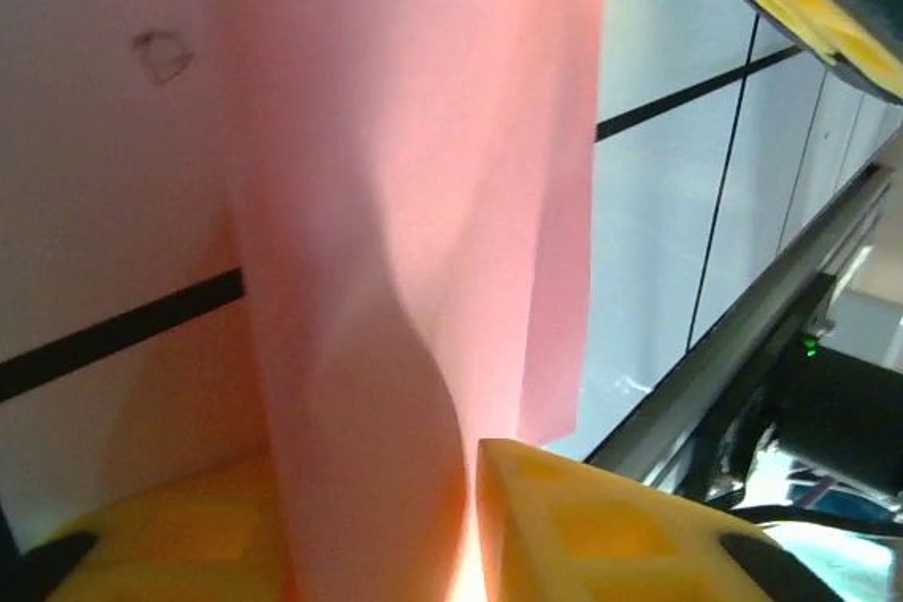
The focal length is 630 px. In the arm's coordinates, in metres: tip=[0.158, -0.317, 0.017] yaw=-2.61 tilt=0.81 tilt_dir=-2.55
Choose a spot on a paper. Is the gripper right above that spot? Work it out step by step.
Paper: at (411, 92)
Where the gripper would land: (401, 467)
Offset right in the image ≈ 0.007 m
Offset up in the image ≈ 0.054 m
Image right, in the arm's axes = (cos(yaw), sin(yaw)) = (cos(-2.61), sin(-2.61)) = (-0.862, -0.507)
Image up, in the arm's axes = (-sin(yaw), cos(yaw)) = (0.507, -0.862)
Move = offset right * image right + offset up * image up = 0.007 * (-0.862, -0.507) + 0.054 * (0.507, -0.862) = (0.021, -0.050) m
Target = tip + move = (0.158, -0.317) + (0.021, -0.050) = (0.179, -0.367) m
Length of the move = sqrt(0.021^2 + (-0.050)^2) = 0.054 m
Lined up (within 0.02 m)? 0.054 >= 0.02, so no
